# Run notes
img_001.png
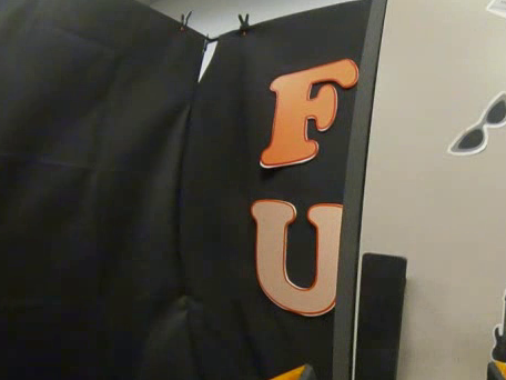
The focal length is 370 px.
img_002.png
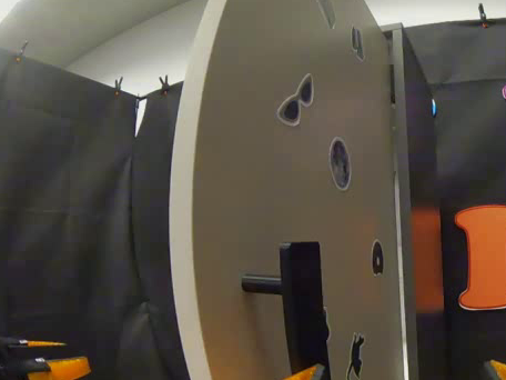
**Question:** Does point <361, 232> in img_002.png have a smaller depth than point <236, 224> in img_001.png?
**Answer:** yes

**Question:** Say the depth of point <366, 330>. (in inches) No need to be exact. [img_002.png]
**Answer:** 12 inches

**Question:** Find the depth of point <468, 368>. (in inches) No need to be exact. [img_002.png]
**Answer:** 26 inches

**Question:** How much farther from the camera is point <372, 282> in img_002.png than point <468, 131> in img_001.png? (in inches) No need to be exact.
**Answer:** 4 inches

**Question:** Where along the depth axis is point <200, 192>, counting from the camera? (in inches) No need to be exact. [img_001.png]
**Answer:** 46 inches

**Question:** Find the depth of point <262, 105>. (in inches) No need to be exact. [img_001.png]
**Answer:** 43 inches

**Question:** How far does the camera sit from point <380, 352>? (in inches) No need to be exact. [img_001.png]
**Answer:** 8 inches

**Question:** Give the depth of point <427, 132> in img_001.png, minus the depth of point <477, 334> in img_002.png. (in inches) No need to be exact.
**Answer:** -17 inches

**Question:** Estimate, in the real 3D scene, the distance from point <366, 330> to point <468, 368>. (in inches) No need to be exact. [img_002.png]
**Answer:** 26 inches

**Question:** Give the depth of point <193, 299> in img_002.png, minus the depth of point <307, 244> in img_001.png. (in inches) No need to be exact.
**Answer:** -28 inches

